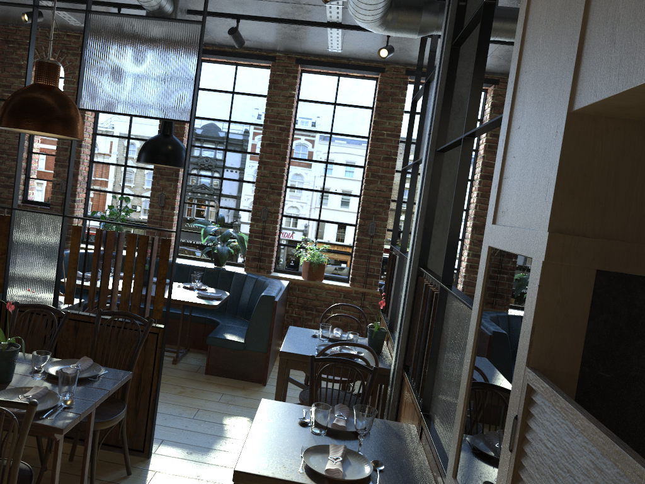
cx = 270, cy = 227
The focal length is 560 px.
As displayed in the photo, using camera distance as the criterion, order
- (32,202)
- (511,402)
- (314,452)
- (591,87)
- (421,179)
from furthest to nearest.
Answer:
(32,202) > (421,179) > (314,452) > (511,402) > (591,87)

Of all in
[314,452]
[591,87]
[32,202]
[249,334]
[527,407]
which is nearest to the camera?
[591,87]

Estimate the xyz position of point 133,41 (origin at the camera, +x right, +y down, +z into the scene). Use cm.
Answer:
(-83, -113, 337)

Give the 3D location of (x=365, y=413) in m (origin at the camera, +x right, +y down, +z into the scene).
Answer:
(0.39, 0.76, 2.27)

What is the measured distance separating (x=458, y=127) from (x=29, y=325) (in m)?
2.86

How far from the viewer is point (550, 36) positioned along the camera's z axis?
1.50 meters

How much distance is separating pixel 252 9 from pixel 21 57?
3.27m

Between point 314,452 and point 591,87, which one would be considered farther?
point 314,452

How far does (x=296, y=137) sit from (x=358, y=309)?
2716mm

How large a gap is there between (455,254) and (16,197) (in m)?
2.65

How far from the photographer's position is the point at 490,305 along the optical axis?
1695 millimetres

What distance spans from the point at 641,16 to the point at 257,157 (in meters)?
5.65

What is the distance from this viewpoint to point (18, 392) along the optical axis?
239 centimetres

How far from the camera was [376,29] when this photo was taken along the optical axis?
3688 millimetres

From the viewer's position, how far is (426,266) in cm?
318

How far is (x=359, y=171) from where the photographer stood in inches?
254

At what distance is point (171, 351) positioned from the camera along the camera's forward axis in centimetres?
552

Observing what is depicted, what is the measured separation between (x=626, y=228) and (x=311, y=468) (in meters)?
1.33

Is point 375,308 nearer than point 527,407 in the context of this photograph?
No

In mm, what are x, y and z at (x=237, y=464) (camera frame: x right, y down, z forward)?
(-115, 867, 2037)

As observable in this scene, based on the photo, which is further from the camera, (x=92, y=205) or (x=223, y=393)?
(x=92, y=205)

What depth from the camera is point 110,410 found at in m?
3.01

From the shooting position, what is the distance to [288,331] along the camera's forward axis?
163 inches
